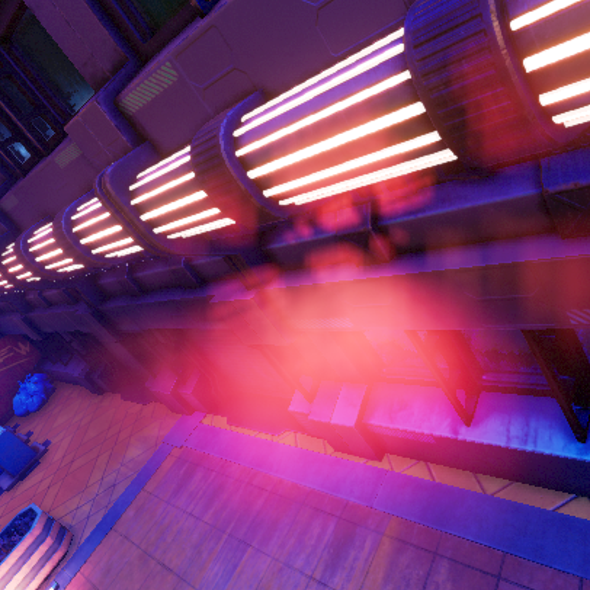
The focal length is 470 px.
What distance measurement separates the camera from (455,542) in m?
5.12

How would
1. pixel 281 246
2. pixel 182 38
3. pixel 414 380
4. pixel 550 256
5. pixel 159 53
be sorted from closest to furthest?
1. pixel 550 256
2. pixel 182 38
3. pixel 159 53
4. pixel 281 246
5. pixel 414 380

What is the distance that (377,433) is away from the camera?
622 centimetres

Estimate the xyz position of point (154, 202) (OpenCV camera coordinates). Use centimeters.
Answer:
(-118, -81, 402)

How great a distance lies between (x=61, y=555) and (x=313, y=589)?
5450mm

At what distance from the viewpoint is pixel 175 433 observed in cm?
1007

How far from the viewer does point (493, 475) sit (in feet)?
17.5

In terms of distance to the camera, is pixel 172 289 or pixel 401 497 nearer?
pixel 401 497

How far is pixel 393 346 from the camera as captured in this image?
19.4ft

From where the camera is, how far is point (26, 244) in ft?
22.5

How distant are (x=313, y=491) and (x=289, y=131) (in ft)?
18.2

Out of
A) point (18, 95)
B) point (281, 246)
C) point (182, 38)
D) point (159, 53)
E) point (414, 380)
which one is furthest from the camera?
point (18, 95)

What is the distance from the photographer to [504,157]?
2028 mm

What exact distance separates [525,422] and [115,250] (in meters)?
4.73

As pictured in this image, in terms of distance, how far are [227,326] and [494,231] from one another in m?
3.99

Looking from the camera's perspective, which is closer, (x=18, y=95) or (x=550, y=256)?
(x=550, y=256)

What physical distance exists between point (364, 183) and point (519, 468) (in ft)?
12.4

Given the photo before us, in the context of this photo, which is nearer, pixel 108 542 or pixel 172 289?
pixel 172 289

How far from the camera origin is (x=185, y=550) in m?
7.49

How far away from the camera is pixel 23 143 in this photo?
22.8 feet

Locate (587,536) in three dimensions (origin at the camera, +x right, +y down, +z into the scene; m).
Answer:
(2.72, 2.20, 4.37)

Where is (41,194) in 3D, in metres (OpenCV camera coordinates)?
(-3.49, -1.45, 6.68)

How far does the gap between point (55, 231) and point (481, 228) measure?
473 centimetres
